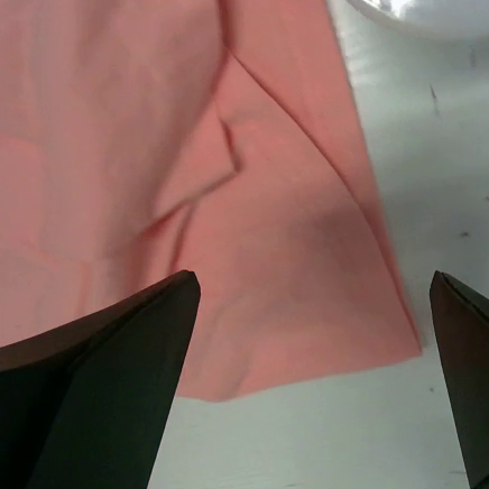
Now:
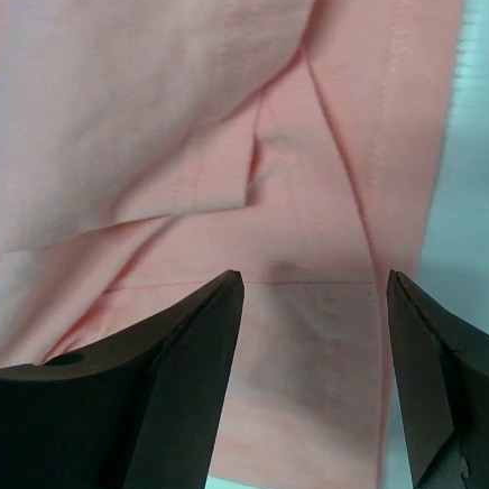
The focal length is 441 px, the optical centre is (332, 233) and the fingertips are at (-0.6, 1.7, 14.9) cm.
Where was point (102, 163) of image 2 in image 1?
[131, 175]
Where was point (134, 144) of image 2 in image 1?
[146, 155]
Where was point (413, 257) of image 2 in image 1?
[366, 161]
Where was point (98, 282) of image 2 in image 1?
[161, 269]
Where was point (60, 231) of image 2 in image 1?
[122, 236]
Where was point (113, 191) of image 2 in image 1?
[145, 195]
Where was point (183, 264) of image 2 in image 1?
[213, 234]
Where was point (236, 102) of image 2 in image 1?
[198, 102]
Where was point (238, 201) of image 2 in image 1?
[230, 171]
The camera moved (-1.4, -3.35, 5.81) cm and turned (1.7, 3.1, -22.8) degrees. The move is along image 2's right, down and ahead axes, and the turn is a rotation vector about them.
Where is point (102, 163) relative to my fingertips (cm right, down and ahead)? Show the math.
In image 1: (131, 175)
Lens distortion: small
With the camera's turn undone = (131, 175) rotated by (-1.7, -3.1, 22.8) degrees = (140, 107)
Disparity in y = 107 - 163 = -56 px
Pixels from centre = 107 - 233 = -126 px
Depth = (focal length * move down - pixels from centre * move ahead) / disparity = (441 * (-3.35) - (-126) * 5.81) / (-56) = (-1477.35 - (-732.06)) / (-56) = -745.29 / (-56) = 13.3 cm
Right of the camera = (x - centre x) * depth / focal length = (102 - 332) * 13.3 / 441 = -6.9 cm
Down from the camera = (y - centre y) * depth / focal length = (163 - 233) * 13.3 / 441 = -2.1 cm
Offset = (right, down, depth) - fingertips = (-6.9, -2.1, 13.3) - (-0.6, 1.7, 14.9) = (-6.3, -3.8, -1.6) cm
Between the fingers? no
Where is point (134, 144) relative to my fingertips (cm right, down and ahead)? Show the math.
In image 1: (146, 155)
Lens distortion: small
With the camera's turn undone = (146, 155) rotated by (-1.7, -3.1, 22.8) degrees = (163, 95)
Disparity in y = 95 - 144 = -49 px
Pixels from centre = 95 - 233 = -138 px
Depth = (focal length * move down - pixels from centre * move ahead) / disparity = (441 * (-3.35) - (-138) * 5.81) / (-49) = (-1477.35 - (-801.78)) / (-49) = -675.57 / (-49) = 13.8 cm
Right of the camera = (x - centre x) * depth / focal length = (134 - 332) * 13.8 / 441 = -6.2 cm
Down from the camera = (y - centre y) * depth / focal length = (144 - 233) * 13.8 / 441 = -2.8 cm
Offset = (right, down, depth) - fingertips = (-6.2, -2.8, 13.8) - (-0.6, 1.7, 14.9) = (-5.6, -4.5, -1.1) cm
Between the fingers? no
